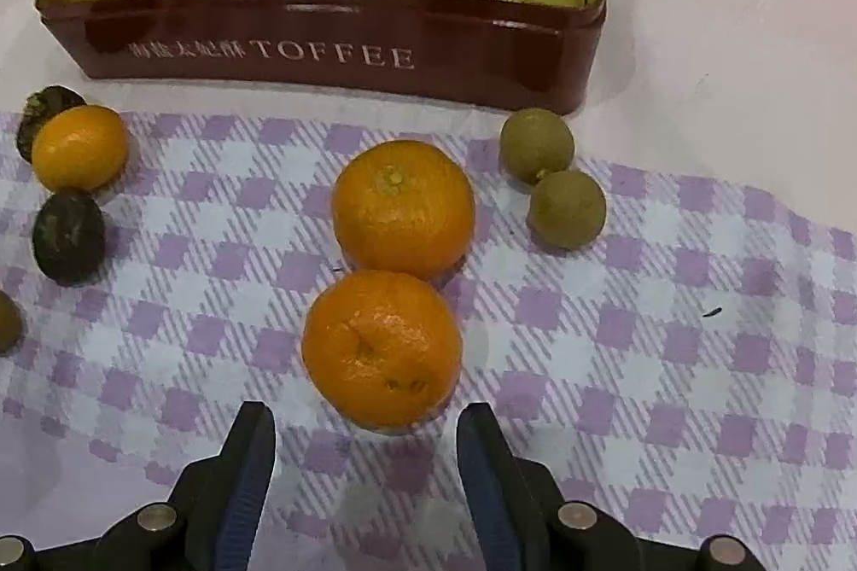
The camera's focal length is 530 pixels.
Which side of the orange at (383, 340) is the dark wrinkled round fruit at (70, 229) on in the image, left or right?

Left.

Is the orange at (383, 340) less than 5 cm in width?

Yes.

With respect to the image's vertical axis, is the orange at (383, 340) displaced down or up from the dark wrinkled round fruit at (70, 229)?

Down.

